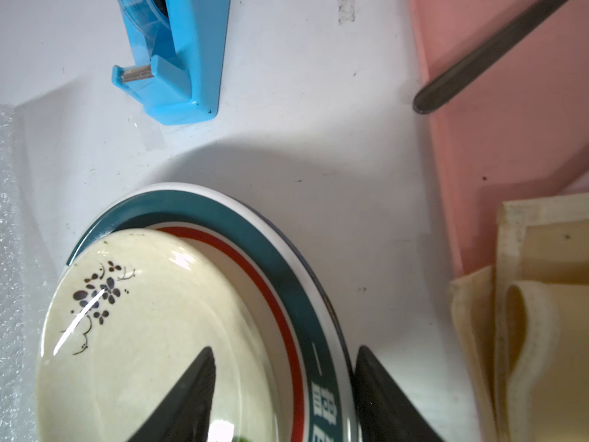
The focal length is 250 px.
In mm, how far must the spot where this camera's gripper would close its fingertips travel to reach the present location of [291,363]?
7

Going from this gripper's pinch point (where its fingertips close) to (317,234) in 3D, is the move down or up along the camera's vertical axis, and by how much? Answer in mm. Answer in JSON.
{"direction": "up", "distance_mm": 43}

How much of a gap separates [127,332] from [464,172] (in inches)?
7.30

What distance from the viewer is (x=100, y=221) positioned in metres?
0.138

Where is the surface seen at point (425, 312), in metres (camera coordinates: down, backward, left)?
(0.039, -0.116, -0.060)

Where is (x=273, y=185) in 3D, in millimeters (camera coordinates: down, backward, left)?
(-19, -145, 13)

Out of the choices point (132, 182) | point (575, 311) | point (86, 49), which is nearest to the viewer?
point (575, 311)

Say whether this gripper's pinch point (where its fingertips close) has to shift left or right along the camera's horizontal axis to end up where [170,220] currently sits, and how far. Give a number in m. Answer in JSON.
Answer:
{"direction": "left", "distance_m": 0.059}

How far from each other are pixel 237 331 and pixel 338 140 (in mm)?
100

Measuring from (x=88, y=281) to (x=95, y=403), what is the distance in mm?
65

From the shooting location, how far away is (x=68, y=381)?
13.8cm

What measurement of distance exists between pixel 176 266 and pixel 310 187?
7.8 centimetres

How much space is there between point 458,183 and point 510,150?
21 millimetres

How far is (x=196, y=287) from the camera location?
0.112m

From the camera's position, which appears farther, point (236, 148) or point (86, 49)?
point (86, 49)

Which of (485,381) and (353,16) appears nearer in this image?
(485,381)

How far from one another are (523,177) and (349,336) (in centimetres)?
9.8

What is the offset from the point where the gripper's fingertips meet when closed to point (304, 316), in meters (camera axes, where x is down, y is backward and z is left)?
(-0.015, -0.001, -0.007)

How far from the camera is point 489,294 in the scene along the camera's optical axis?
99 mm

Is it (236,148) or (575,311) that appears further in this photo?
(236,148)

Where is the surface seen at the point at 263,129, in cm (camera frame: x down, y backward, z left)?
(-5.2, -14.9, 1.9)

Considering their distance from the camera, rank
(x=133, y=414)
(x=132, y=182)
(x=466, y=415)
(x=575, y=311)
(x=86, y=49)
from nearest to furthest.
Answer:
(x=575, y=311) < (x=466, y=415) < (x=133, y=414) < (x=132, y=182) < (x=86, y=49)

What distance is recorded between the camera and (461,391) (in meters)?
0.110

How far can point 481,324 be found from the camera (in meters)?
0.098

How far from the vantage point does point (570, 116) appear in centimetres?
9.8

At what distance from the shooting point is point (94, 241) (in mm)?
128

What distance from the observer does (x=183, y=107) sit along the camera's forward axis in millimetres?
150
